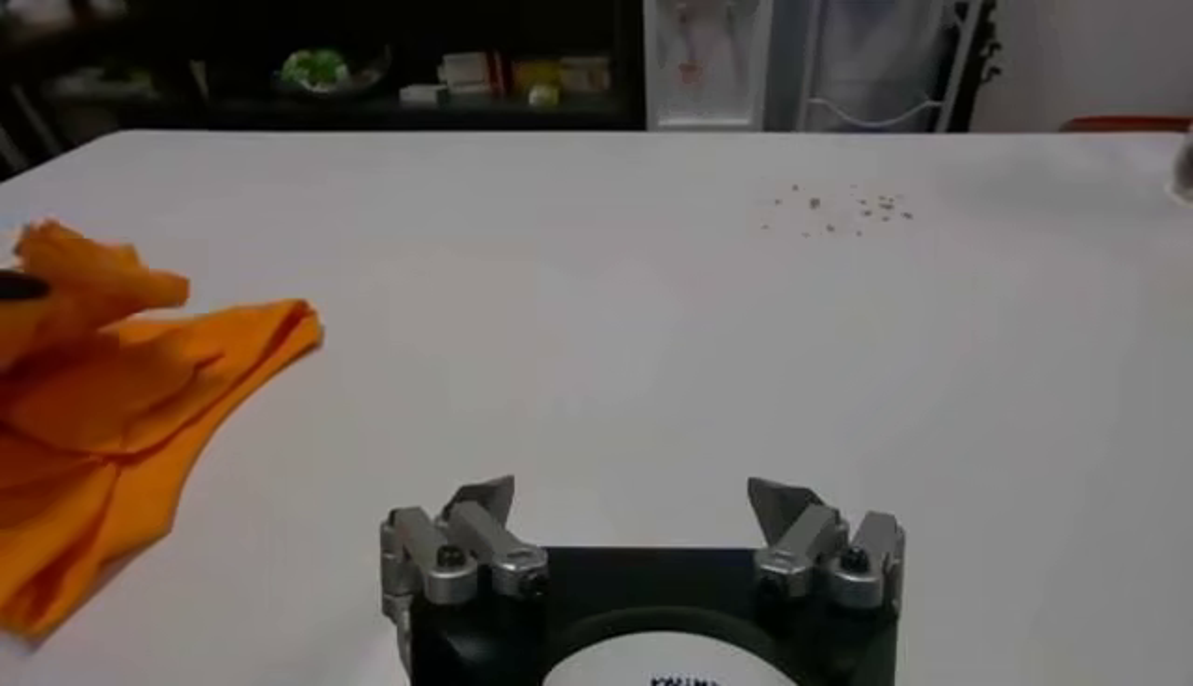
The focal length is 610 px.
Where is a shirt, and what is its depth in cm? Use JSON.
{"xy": [129, 403], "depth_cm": 35.4}
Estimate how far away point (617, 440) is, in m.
0.32
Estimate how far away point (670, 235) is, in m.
0.47
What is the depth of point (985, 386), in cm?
32.6
